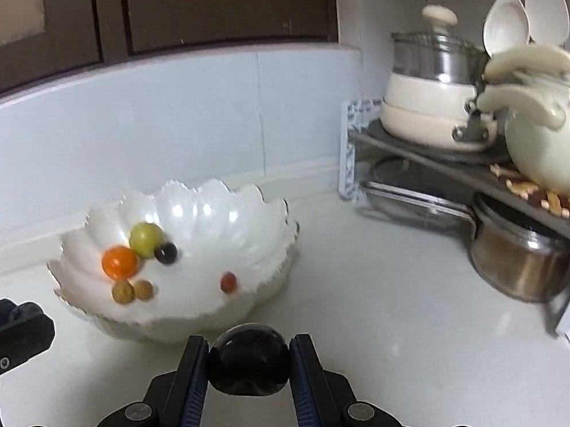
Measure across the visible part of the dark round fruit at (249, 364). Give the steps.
Real span ≈ 2.6 cm
Opposite edges: (249, 323), (249, 396)
Apparent span = 396 - 323 = 73 px
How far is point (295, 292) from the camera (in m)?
0.395
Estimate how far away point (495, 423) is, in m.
0.222
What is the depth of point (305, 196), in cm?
59.5
